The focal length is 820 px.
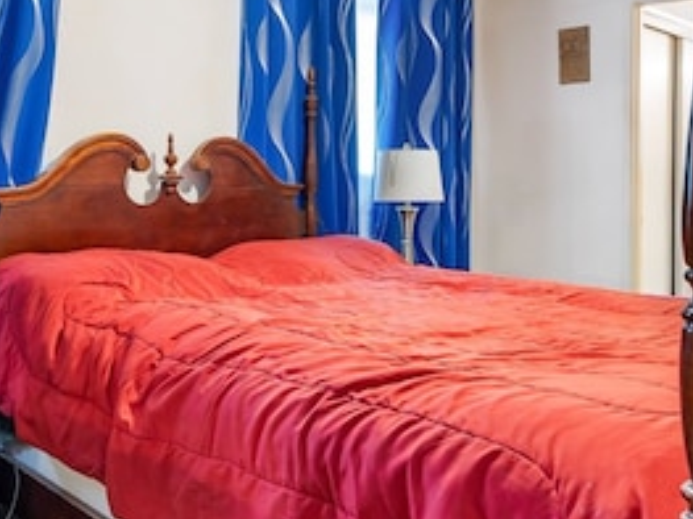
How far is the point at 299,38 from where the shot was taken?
12.3ft

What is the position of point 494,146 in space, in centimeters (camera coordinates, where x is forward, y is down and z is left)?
(510, -72, -90)

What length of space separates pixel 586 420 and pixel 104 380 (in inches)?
46.2

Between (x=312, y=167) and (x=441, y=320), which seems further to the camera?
(x=312, y=167)

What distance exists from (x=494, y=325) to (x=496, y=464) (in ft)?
3.47

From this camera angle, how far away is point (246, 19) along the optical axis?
3553mm

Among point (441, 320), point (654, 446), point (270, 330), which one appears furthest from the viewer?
point (441, 320)

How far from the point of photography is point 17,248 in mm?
2732

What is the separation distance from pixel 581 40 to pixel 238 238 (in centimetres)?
240

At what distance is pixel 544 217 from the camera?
4.91 meters

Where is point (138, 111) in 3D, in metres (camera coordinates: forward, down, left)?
(3.24, -0.61, 0.86)

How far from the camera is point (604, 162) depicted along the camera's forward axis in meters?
4.64

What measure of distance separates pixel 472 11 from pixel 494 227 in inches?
51.9

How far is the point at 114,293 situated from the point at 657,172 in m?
4.17

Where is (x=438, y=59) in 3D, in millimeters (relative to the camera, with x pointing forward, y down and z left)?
(4517, -1124, -501)

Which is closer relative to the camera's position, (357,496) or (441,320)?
(357,496)

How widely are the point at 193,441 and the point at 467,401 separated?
0.62 m

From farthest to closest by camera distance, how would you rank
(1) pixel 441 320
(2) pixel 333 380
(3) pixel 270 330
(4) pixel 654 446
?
(1) pixel 441 320 → (3) pixel 270 330 → (2) pixel 333 380 → (4) pixel 654 446

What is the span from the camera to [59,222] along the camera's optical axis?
2855 millimetres

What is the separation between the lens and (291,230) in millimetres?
3694

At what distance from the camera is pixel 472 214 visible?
5121 millimetres

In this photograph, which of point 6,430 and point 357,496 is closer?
point 357,496

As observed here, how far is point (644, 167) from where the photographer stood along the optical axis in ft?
16.6
